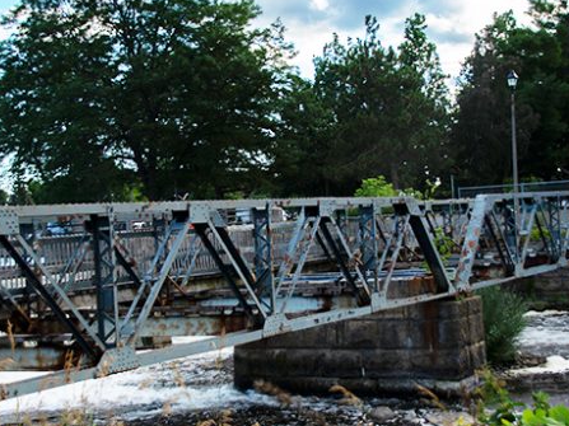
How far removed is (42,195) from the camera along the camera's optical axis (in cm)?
5026

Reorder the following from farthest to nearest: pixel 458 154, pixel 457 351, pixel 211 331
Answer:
pixel 458 154 > pixel 457 351 > pixel 211 331

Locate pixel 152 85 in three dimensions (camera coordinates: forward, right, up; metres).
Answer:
(45.44, -6.95, 6.68)

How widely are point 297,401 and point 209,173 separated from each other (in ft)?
102

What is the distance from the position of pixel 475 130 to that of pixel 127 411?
4497 cm

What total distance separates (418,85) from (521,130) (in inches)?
281

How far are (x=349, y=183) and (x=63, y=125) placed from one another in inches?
771

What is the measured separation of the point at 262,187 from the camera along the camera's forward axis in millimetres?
48826

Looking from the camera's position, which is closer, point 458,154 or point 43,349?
point 43,349

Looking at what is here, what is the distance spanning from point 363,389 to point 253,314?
23.4 ft

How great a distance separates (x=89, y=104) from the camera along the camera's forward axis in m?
45.2

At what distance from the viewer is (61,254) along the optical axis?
20.6 metres

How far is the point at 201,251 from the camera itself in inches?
938

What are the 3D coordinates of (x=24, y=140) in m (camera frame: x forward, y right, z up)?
(46.56, -14.02, 3.92)

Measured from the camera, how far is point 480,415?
4480 millimetres

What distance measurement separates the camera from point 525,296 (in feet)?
100

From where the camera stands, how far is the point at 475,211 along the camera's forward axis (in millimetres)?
17950

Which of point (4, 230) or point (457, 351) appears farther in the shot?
point (457, 351)

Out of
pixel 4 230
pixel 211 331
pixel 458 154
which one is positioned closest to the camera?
pixel 4 230

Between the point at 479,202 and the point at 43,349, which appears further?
the point at 479,202

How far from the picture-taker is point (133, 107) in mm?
45744

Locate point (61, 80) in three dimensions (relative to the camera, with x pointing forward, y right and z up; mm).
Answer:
(47555, -12261, 7286)

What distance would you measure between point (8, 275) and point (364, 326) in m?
7.21
